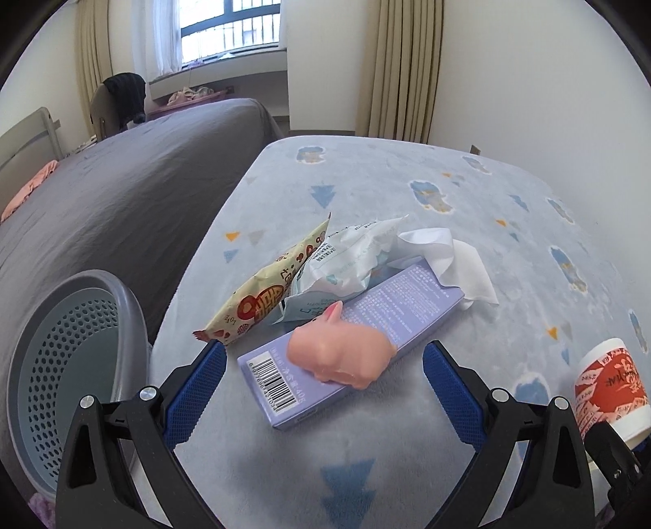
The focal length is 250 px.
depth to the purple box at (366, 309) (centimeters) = 15
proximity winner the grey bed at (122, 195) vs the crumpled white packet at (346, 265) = crumpled white packet
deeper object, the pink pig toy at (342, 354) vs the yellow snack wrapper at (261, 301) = yellow snack wrapper
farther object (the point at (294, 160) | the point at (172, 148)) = point at (172, 148)
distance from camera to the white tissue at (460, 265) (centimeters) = 17
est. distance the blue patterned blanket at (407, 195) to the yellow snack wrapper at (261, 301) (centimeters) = 24
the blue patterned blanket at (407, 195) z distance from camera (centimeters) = 31
